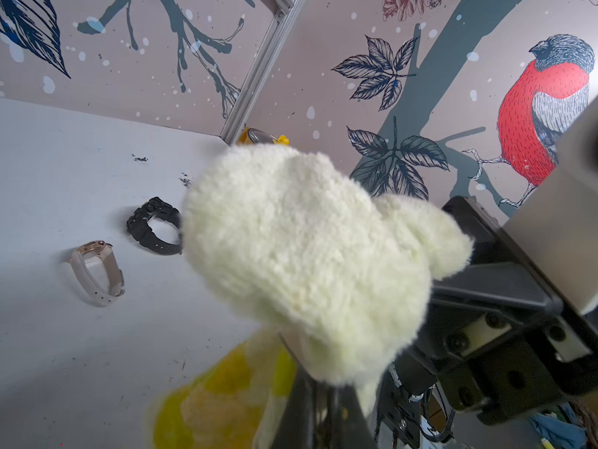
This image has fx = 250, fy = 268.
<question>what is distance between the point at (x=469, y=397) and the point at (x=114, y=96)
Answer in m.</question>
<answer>0.754</answer>
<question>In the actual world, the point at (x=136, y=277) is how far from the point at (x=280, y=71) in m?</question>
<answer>0.695</answer>
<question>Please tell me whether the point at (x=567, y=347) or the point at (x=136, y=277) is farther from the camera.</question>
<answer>point at (x=136, y=277)</answer>
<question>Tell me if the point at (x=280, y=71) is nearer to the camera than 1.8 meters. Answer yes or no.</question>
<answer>yes</answer>
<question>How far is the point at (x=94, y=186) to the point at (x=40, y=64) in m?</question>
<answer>0.257</answer>
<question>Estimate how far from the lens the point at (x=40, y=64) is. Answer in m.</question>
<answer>0.468</answer>
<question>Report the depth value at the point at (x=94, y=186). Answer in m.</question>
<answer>0.403</answer>
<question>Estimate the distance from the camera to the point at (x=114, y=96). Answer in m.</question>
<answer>0.583</answer>
